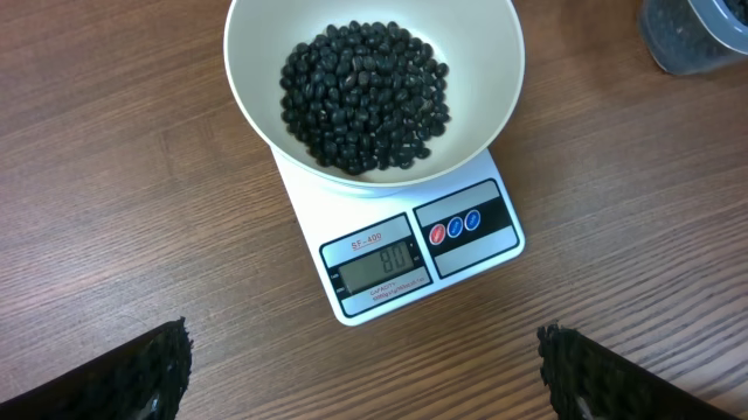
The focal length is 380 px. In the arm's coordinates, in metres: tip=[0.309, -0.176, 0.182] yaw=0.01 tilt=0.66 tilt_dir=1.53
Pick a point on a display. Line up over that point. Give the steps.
Display: at (388, 261)
Spot straight below the gripper: (362, 309)
Offset right in the image ≈ 0.018 m
Offset up in the image ≈ 0.034 m
Image right, in the arm's axes = (cos(yaw), sin(yaw)) = (cos(0.01), sin(0.01)) = (1.000, 0.010)
Image up, in the arm's axes = (-sin(yaw), cos(yaw)) = (-0.010, 1.000)
Move = offset right × image right + offset up × image up = 0.018 × (1.000, 0.010) + 0.034 × (-0.010, 1.000) = (0.018, 0.034) m
Goal = tip + move = (0.309, -0.176) + (0.018, 0.034) = (0.327, -0.142) m
Distance to move = √(0.018² + 0.034²) = 0.038 m
Lined up to begin with (within 0.02 m)? 0.038 ≥ 0.02, so no
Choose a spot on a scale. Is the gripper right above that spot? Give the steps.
Scale: at (403, 243)
Spot straight below the gripper: (362, 309)
Offset right in the image ≈ 0.029 m
Offset up in the image ≈ 0.048 m
Image right, in the arm's axes = (cos(yaw), sin(yaw)) = (cos(0.01), sin(0.01)) = (1.000, 0.010)
Image up, in the arm's axes = (-sin(yaw), cos(yaw)) = (-0.010, 1.000)
Move = offset right × image right + offset up × image up = 0.029 × (1.000, 0.010) + 0.048 × (-0.010, 1.000) = (0.029, 0.048) m
Goal = tip + move = (0.309, -0.176) + (0.029, 0.048) = (0.338, -0.128) m
Distance to move = √(0.029² + 0.048²) = 0.056 m
Lined up (within 0.02 m)? 0.056 ≥ 0.02, so no
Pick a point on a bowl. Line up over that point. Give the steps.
Bowl: at (471, 29)
Spot straight below the gripper: (362, 309)
Offset right in the image ≈ 0.068 m
Offset up in the image ≈ 0.184 m
Image right, in the arm's axes = (cos(yaw), sin(yaw)) = (cos(0.01), sin(0.01)) = (1.000, 0.010)
Image up, in the arm's axes = (-sin(yaw), cos(yaw)) = (-0.010, 1.000)
Move = offset right × image right + offset up × image up = 0.068 × (1.000, 0.010) + 0.184 × (-0.010, 1.000) = (0.066, 0.185) m
Goal = tip + move = (0.309, -0.176) + (0.066, 0.185) = (0.375, 0.009) m
Distance to move = √(0.066² + 0.185²) = 0.196 m
Lined up to begin with (within 0.02 m)? 0.196 ≥ 0.02, so no
